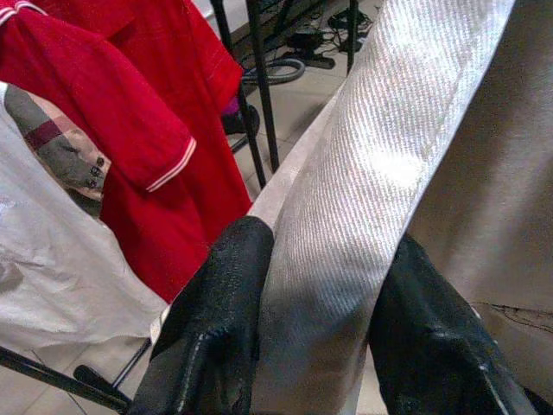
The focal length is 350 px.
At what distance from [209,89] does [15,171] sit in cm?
27.6

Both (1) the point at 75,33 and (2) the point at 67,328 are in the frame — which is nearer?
(1) the point at 75,33

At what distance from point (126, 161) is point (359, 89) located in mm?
466

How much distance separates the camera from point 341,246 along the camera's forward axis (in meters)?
0.064

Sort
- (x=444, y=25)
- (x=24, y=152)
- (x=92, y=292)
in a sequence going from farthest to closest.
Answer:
(x=92, y=292) > (x=24, y=152) > (x=444, y=25)

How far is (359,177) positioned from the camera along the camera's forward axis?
6.5 cm

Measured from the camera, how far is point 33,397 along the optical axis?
2.919ft

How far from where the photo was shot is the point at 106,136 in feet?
1.483

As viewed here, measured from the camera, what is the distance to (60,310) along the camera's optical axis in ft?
1.979

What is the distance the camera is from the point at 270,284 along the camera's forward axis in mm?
74

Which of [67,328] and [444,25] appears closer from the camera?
[444,25]

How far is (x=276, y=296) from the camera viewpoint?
7.2 centimetres

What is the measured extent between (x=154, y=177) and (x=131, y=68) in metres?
0.146

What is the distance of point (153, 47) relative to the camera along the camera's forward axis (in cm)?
48.4

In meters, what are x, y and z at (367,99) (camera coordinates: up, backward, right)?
(0.021, -0.066, 0.017)

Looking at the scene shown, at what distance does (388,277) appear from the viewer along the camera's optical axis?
6.6cm

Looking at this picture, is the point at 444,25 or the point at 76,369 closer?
the point at 444,25

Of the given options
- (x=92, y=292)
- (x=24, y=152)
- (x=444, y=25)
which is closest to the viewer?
(x=444, y=25)

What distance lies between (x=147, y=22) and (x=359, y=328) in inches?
20.35

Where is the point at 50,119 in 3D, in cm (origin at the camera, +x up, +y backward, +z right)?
(9.6, -37.4, -24.4)

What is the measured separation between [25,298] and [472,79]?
692 millimetres

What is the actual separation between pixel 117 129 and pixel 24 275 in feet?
0.924

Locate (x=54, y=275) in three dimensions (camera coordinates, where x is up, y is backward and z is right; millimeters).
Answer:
(-101, -532, -341)
